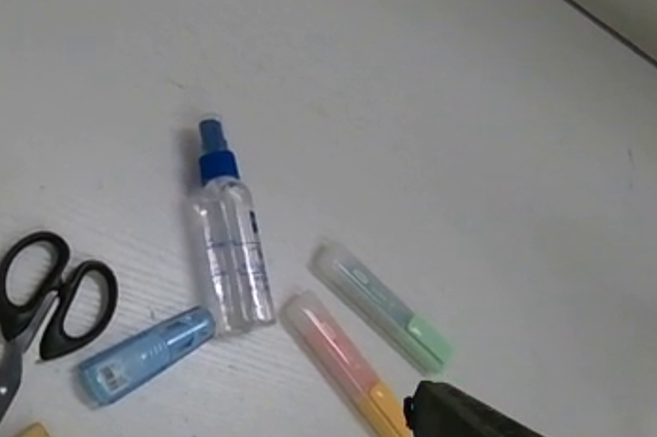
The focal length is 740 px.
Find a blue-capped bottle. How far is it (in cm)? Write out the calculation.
Pixel: (239, 301)
Edges: (204, 121), (244, 331)
Apparent span = √((244 − 204)² + (331 − 121)²) = 214 px
Actual span ≈ 12.7 cm
Depth = focal length × actual span ÷ apparent span = 740 × 12.7 ÷ 214 = 43.9 cm
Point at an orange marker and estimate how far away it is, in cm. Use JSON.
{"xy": [305, 314], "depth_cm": 45.8}
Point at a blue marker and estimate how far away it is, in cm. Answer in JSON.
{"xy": [126, 366], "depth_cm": 38.8}
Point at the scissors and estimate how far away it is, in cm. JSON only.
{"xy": [21, 319], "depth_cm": 37.5}
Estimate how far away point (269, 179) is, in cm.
47.0
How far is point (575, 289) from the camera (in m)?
0.594
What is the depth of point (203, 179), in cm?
43.1
